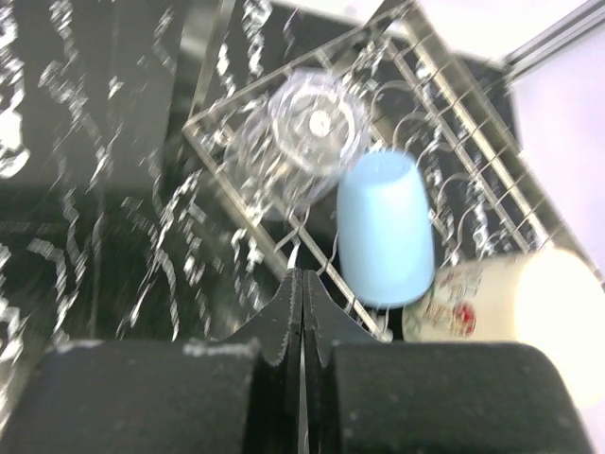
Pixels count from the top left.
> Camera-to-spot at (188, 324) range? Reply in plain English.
The distance from the camera to the spot at (188, 324) comes out to 29.9 centimetres.
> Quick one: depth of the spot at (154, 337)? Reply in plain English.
The spot at (154, 337) is at a depth of 28.7 centimetres.
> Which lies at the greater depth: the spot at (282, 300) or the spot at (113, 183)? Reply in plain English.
Between the spot at (282, 300) and the spot at (113, 183), the one lying at greater depth is the spot at (113, 183).
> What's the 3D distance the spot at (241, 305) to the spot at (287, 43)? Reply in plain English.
From the spot at (241, 305) to the spot at (287, 43) it is 27.7 centimetres.
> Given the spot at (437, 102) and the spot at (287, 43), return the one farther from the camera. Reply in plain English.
Of the spot at (437, 102) and the spot at (287, 43), the one with the larger depth is the spot at (437, 102).
